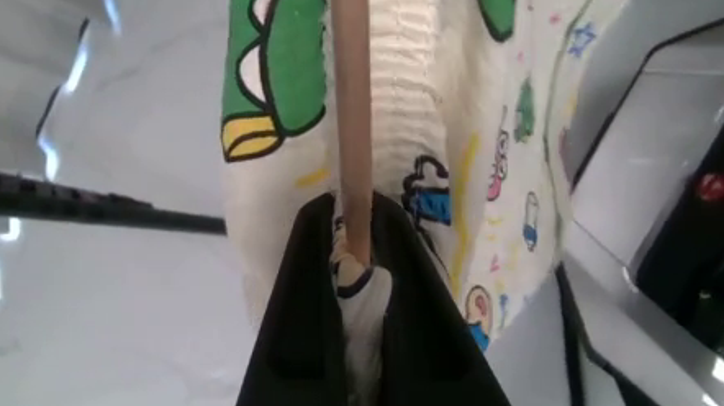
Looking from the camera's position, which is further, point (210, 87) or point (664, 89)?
point (210, 87)

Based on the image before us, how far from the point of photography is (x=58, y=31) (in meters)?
1.218

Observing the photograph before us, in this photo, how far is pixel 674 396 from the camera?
61.4cm

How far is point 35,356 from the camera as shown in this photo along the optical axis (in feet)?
3.984

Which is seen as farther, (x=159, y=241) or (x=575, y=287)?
(x=159, y=241)

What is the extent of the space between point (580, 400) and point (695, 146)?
434 mm

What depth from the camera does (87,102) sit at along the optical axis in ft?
4.294

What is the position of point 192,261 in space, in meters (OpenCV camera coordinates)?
(-0.376, 0.129, 1.145)

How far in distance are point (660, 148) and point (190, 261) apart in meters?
0.895

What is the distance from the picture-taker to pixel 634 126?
64.7 cm

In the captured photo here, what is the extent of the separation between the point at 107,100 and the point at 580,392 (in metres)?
1.205

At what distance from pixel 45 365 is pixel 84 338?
0.458 ft

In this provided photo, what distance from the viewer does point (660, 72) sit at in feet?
2.116

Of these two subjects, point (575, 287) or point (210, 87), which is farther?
point (210, 87)

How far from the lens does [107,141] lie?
127.7 centimetres

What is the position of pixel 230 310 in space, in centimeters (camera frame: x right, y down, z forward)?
(-28.0, 22.8, 110.0)

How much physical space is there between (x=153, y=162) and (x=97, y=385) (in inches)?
21.24

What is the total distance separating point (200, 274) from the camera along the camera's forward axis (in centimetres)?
113.5

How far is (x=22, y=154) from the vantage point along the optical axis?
1.283 m

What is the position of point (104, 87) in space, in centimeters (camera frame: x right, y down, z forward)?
(-65.2, -29.3, 129.5)

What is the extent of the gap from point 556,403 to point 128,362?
0.883m
